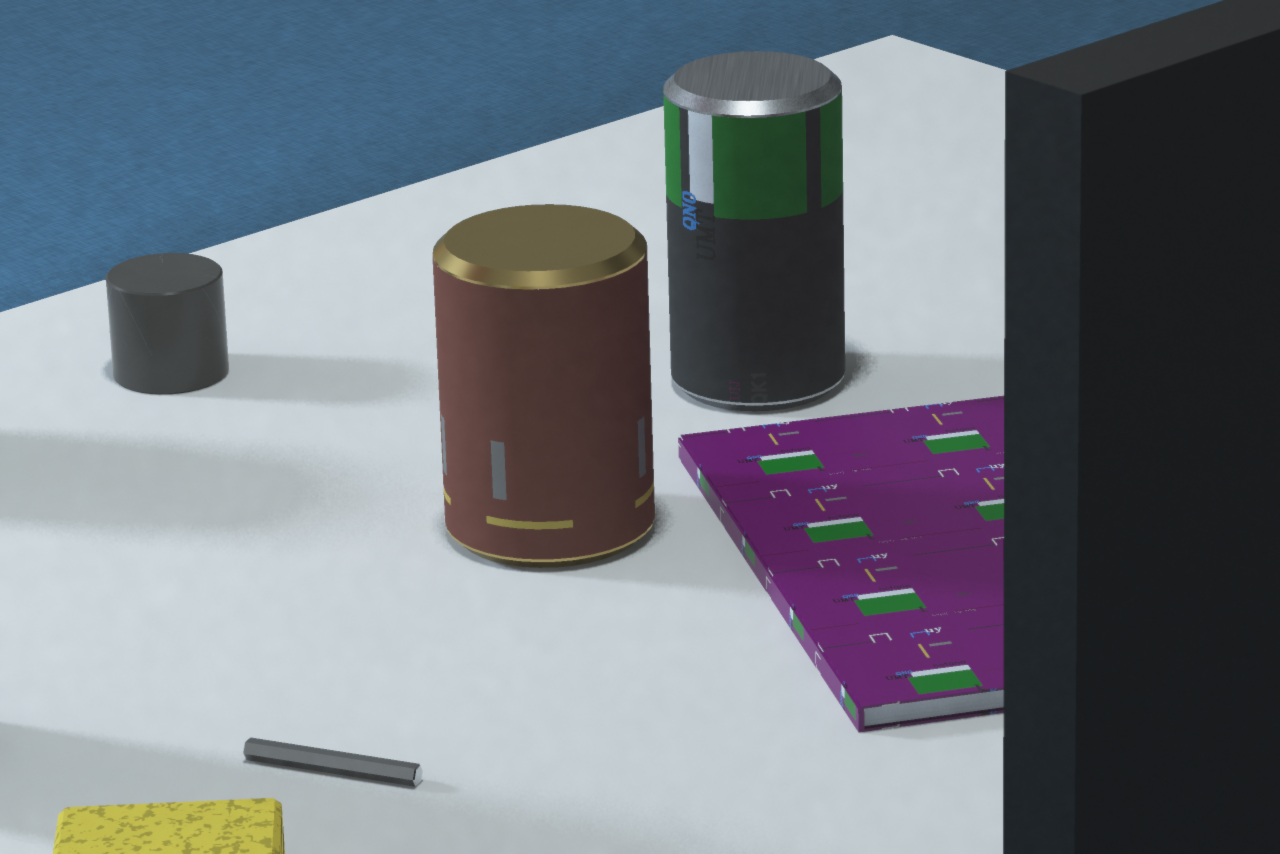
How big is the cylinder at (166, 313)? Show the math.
Actual size ≈ 5.7 cm
Endpoints: (162, 253), (172, 393)
Size in pixels = √((172 - 162)² + (393 - 253)²) = 140 px
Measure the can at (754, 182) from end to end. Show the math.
Actual size ≈ 13.4 cm
Endpoints: (751, 51), (761, 410)
Size in pixels = √((761 - 751)² + (410 - 51)²) = 359 px
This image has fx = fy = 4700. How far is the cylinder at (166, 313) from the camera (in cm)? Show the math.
Depth = focal length · actual size / size in pixels = 4700 · 5.7 / 140 = 191.4 cm
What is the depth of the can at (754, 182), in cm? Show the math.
Depth = focal length · actual size / size in pixels = 4700 · 13.4 / 359 = 175.4 cm
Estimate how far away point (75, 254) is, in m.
3.688
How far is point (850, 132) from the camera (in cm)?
204.2
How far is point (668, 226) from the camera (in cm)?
175.0
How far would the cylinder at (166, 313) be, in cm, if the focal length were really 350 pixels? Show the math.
Depth = focal length · actual size / size in pixels = 350 · 5.7 / 140 = 14.2 cm
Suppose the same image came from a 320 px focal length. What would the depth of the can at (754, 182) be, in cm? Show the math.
Depth = focal length · actual size / size in pixels = 320 · 13.4 / 359 = 11.9 cm
